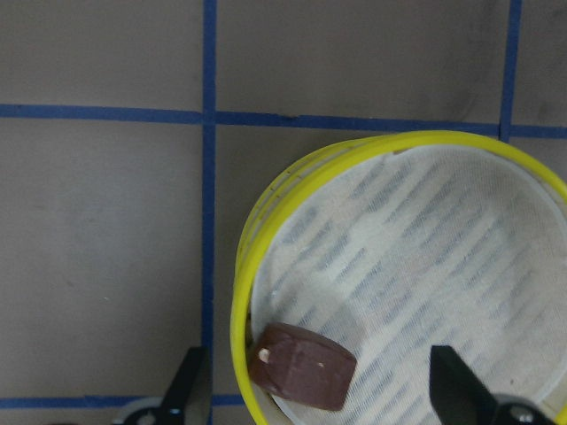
- Along the approach vector, what's the offset from the TCP to the bun in inches?
- approx. 2.3 inches
- how much sideways and how much vertical for the gripper to target the bun
Use inches.
- 0.2 inches to the left, then 1.2 inches down
